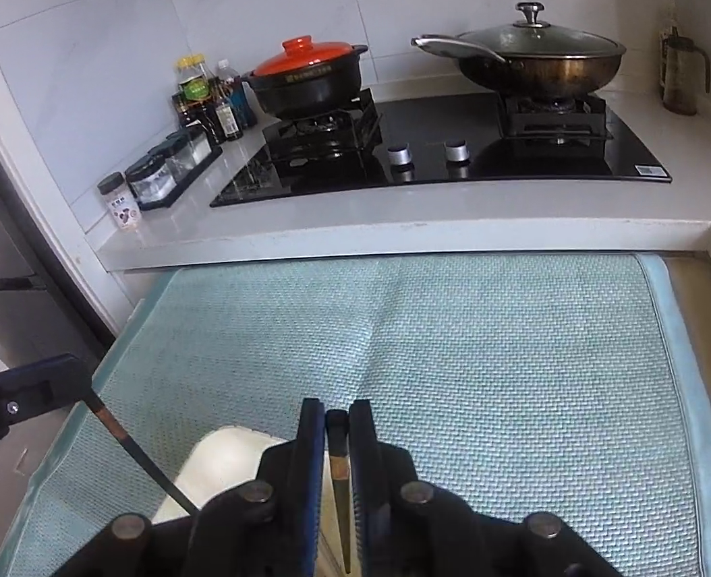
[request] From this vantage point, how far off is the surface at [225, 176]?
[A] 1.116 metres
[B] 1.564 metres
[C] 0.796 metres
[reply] C
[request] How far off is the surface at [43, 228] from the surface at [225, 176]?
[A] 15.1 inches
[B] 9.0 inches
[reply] A
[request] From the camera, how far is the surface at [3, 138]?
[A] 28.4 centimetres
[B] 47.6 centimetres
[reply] B
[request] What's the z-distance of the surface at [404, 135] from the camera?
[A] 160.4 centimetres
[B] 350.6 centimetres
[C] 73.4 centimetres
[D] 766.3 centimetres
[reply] C
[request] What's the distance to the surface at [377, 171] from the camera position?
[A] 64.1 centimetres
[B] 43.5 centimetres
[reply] A
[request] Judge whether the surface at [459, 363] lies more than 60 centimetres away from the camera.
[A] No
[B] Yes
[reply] A
